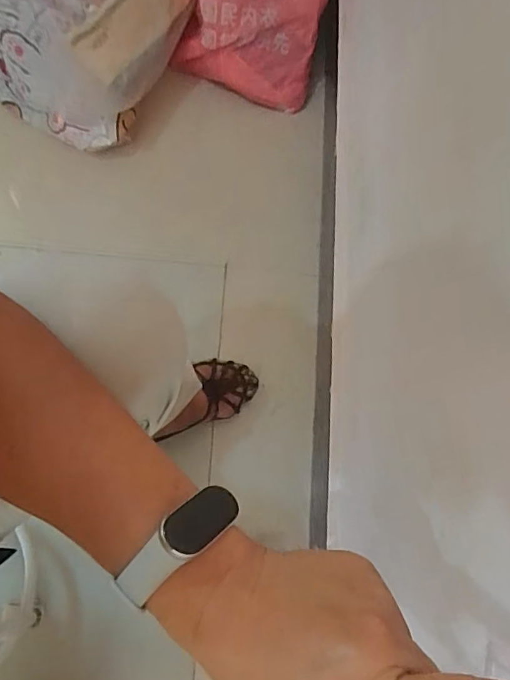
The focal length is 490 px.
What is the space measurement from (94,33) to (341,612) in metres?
0.805

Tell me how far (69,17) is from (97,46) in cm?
6.9

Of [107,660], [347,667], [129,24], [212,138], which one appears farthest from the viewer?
[212,138]

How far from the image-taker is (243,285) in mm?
832

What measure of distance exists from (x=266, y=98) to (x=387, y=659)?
36.63 inches

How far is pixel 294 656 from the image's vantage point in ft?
0.577

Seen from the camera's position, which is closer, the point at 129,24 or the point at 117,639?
the point at 117,639

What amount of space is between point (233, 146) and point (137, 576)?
836mm

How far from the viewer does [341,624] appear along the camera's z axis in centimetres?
18.0

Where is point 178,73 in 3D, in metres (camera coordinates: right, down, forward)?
(-0.122, -0.429, 0.891)

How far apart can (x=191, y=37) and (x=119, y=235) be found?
0.346 m

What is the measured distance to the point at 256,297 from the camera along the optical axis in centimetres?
82.5

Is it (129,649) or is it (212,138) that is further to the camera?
(212,138)

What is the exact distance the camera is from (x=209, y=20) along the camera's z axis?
839 mm

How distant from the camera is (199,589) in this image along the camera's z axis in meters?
0.200

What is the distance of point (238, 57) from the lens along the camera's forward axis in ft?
2.886

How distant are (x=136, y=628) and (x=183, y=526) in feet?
1.869

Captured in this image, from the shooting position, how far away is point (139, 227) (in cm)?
96.5

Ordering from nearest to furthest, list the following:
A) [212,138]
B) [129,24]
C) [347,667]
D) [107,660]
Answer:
[347,667] < [107,660] < [129,24] < [212,138]

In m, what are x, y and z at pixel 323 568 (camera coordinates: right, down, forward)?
(0.032, 0.106, 0.210)

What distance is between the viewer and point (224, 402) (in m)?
0.693

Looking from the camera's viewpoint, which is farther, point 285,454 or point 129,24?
point 129,24

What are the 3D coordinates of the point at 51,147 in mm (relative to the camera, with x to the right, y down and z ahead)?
(-327, -301, 866)
